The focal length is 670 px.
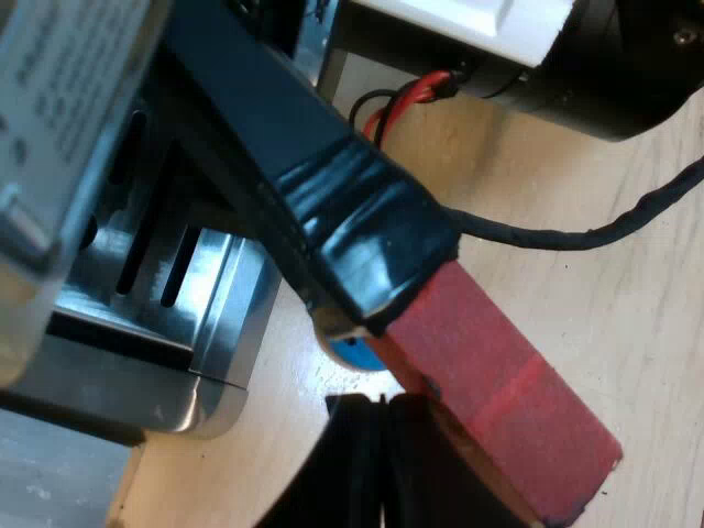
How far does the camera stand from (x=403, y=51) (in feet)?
0.61

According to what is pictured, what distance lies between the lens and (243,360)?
0.27m

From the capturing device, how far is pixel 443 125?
33.7 cm

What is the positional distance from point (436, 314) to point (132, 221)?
15.9cm

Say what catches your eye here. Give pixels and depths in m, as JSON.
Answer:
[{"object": "blue tamper", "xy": [354, 352], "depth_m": 0.292}, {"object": "tabletop", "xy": [627, 352], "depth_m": 0.339}, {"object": "handle", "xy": [363, 226], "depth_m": 0.110}, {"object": "light wooden desk", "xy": [616, 330], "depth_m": 0.340}]

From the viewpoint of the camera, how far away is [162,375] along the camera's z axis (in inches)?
9.14

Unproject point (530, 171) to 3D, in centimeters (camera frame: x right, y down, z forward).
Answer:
(8.7, -5.7, 34.4)

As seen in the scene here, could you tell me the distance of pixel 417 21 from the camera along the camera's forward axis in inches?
5.82

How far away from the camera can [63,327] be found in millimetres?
228

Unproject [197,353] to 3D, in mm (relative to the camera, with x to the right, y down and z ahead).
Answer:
(-58, 26, 237)

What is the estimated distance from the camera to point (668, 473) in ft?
1.09

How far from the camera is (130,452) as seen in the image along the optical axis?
0.766 ft

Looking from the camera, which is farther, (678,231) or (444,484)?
(678,231)

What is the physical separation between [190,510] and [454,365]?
0.20 metres

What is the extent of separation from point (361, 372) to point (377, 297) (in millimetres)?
201

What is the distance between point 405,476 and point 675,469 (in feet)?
0.96

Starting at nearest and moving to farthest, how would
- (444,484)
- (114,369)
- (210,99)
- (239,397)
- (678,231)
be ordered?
(444,484) → (210,99) → (114,369) → (239,397) → (678,231)

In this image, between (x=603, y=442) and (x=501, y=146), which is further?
(x=501, y=146)
